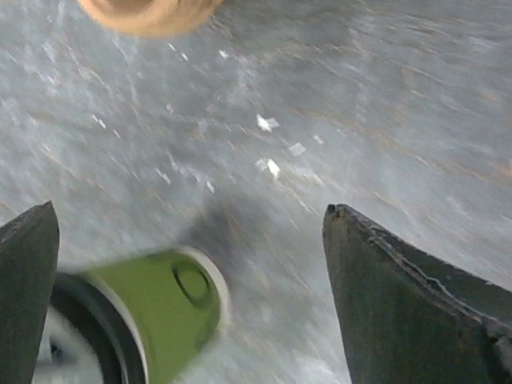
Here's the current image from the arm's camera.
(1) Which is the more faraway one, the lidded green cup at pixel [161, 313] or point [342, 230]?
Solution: the lidded green cup at pixel [161, 313]
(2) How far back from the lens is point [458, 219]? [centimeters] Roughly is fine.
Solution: 27 centimetres
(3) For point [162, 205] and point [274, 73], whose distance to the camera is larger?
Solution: point [162, 205]
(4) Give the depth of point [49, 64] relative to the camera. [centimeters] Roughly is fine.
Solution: 37 centimetres
